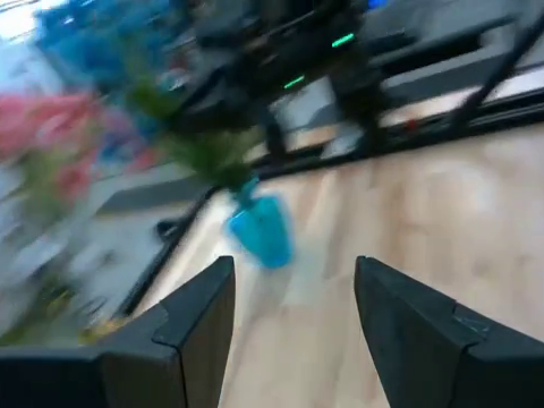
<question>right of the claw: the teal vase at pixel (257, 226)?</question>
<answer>No.</answer>
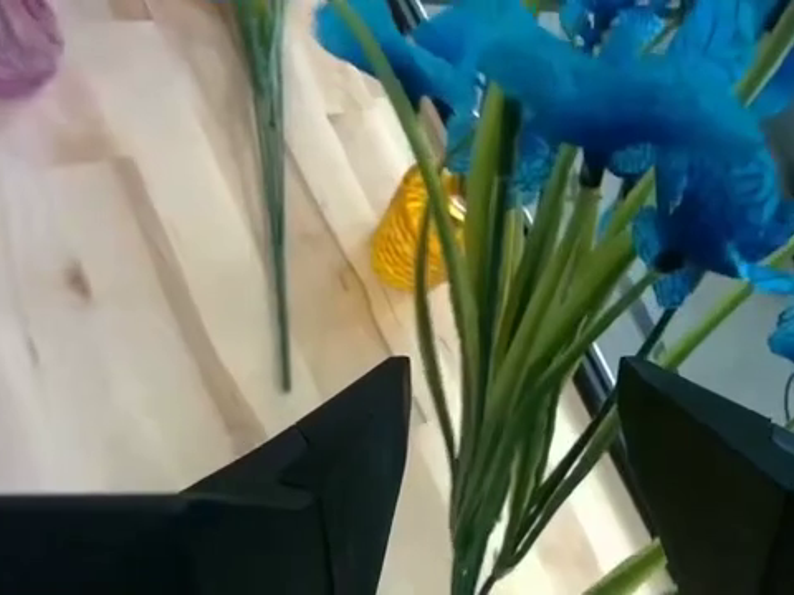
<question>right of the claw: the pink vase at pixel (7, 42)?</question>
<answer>No.</answer>
